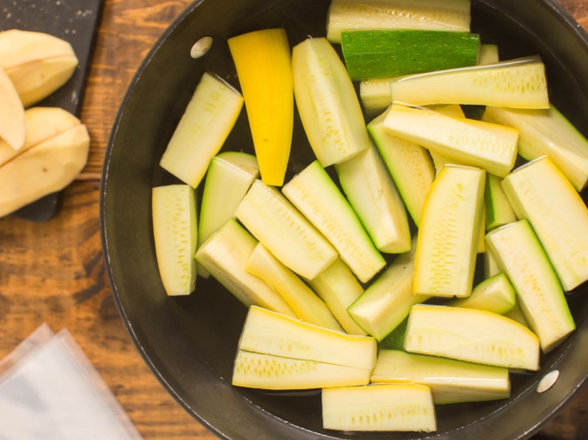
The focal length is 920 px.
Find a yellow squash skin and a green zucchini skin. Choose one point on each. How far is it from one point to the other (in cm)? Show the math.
Yellow squash skin: pixel (266, 97), depth ≈ 52.0 cm
Green zucchini skin: pixel (407, 52), depth ≈ 51.0 cm
Difference in the image plane ≈ 8.2 cm
Depth difference = 52.0 - 51.0 = 1.0 cm
Distance = sqrt(difference in the image plane^2 + depth difference^2) = sqrt(8.2^2 + 1.0^2) = 8.3 cm
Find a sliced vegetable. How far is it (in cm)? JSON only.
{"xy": [479, 86], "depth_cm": 50.1}
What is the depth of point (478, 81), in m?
0.501
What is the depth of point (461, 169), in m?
0.498
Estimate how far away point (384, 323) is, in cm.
51.2
